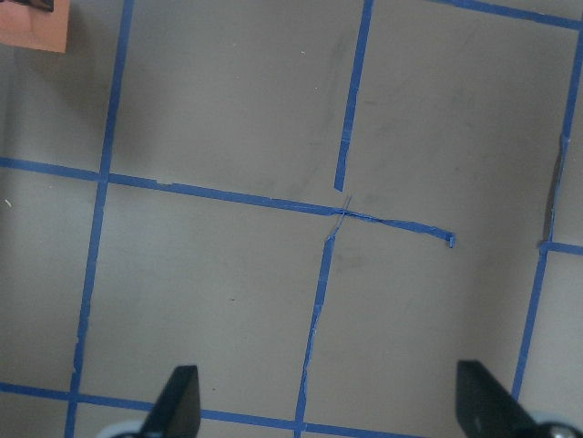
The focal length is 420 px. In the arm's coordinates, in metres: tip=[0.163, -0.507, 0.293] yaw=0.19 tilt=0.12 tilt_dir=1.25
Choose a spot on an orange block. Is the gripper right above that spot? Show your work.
Orange block: pixel (31, 27)
Going straight down, the gripper lands at: (291, 274)
Offset right in the picture ≈ -0.226 m
Offset up in the picture ≈ 0.233 m
Picture right, in the arm's axes = (cos(yaw), sin(yaw)) = (cos(0.19), sin(0.19)) = (0.982, 0.189)
Picture up, in the arm's axes = (-sin(yaw), cos(yaw)) = (-0.189, 0.982)
Move = offset right × picture right + offset up × picture up = -0.226 × (0.982, 0.189) + 0.233 × (-0.189, 0.982) = (-0.266, 0.186) m
Goal = tip + move = (0.163, -0.507) + (-0.266, 0.186) = (-0.103, -0.321) m
Length of the move = √((-0.266)² + 0.186²) = 0.325 m
Lined up (within 0.02 m)? 0.325 ≥ 0.02, so no
